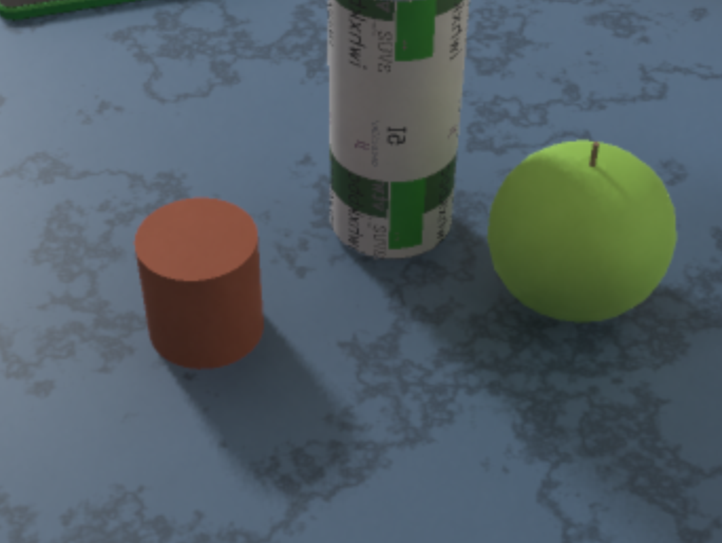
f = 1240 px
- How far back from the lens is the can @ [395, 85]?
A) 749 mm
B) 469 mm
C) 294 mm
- B
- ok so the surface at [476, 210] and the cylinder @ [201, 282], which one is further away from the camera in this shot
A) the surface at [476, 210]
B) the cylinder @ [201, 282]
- A
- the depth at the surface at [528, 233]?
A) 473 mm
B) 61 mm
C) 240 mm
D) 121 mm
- A
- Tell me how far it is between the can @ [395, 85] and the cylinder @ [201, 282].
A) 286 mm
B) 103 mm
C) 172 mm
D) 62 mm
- B
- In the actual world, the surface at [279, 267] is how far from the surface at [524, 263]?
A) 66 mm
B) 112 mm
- B
